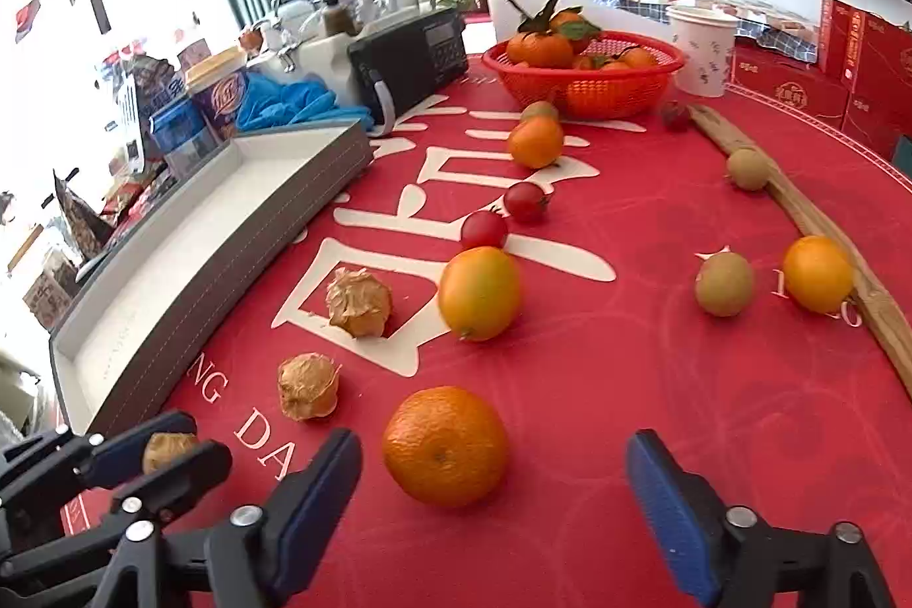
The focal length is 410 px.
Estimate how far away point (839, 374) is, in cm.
12.7
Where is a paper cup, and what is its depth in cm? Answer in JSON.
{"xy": [705, 35], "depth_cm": 25.7}
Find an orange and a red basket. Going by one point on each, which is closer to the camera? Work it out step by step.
Orange: at (445, 443), depth ≈ 10.9 cm
Red basket: at (585, 94), depth ≈ 25.4 cm
Compare the depths: 10.9 < 25.4
Closer: orange
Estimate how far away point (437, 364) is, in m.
0.165
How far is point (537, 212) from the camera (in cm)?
20.4
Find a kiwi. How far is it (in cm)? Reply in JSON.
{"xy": [724, 288], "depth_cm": 14.3}
